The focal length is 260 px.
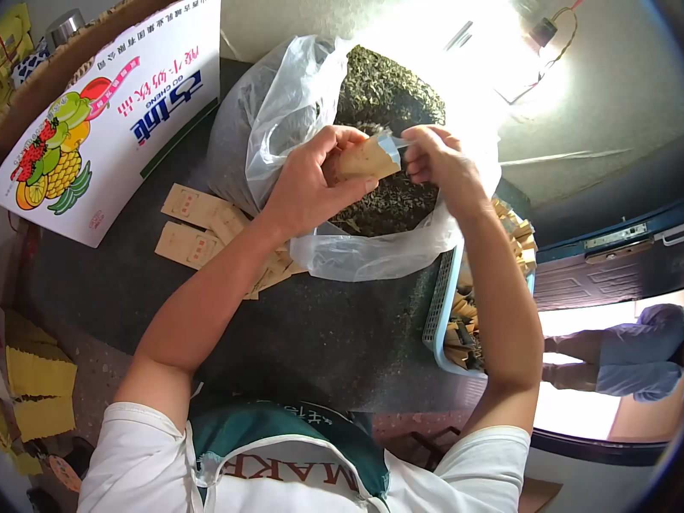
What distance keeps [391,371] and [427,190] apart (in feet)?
0.968

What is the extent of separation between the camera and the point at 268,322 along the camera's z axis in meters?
0.359

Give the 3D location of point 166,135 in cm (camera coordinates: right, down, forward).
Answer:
(-26.4, -18.4, 30.2)

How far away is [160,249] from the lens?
12.09 inches

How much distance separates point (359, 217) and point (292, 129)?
0.131 m

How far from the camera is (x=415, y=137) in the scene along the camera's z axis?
28.8 cm

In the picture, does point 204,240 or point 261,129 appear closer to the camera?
point 261,129

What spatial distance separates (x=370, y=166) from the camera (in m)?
0.246

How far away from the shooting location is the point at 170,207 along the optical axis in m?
0.330

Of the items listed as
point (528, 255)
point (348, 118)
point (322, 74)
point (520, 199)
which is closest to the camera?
point (322, 74)

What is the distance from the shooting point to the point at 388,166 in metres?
0.241

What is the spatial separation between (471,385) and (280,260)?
46.1 centimetres

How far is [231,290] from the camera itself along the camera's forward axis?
260 mm

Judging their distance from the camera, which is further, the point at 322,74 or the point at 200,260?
the point at 200,260

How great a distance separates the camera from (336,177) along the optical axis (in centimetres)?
27.9

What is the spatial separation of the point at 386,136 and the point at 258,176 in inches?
5.59

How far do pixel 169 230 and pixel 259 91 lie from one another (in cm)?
22.9

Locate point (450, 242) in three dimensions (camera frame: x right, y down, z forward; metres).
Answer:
(0.138, -0.017, 0.314)

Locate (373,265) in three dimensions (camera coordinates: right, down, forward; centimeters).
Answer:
(3.3, 0.9, 27.1)

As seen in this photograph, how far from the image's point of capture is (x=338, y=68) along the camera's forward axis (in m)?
0.253

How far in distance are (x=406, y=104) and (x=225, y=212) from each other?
0.996 ft

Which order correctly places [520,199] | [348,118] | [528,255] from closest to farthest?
[348,118] < [528,255] < [520,199]

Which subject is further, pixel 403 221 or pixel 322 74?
pixel 403 221
